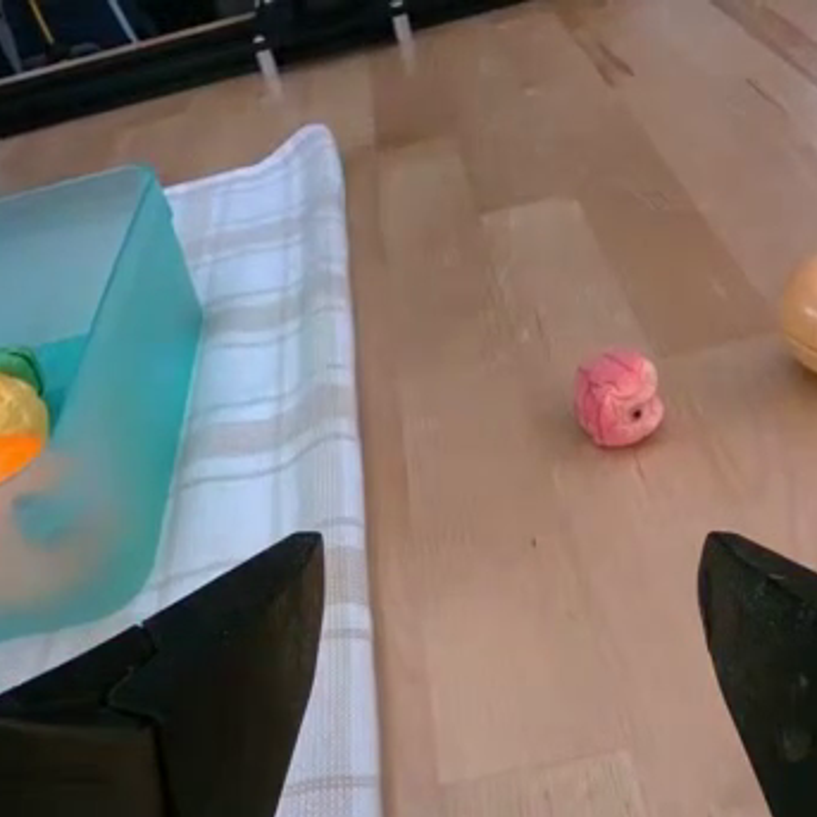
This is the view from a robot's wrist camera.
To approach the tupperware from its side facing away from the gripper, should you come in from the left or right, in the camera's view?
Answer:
left
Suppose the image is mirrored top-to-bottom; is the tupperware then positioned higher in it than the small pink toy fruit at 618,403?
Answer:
no
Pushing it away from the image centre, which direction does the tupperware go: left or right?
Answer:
left
